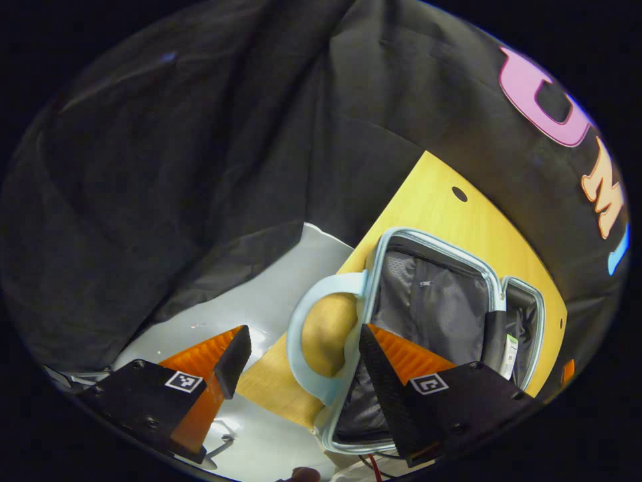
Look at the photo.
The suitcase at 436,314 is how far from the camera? roughly 0.219 m
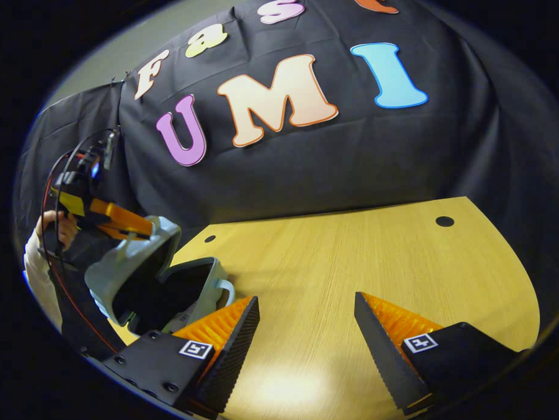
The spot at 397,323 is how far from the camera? roughly 0.082 m
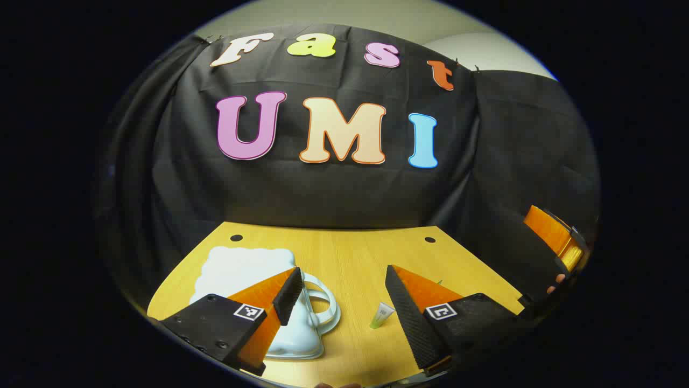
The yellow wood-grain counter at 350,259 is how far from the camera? roughly 0.583 m
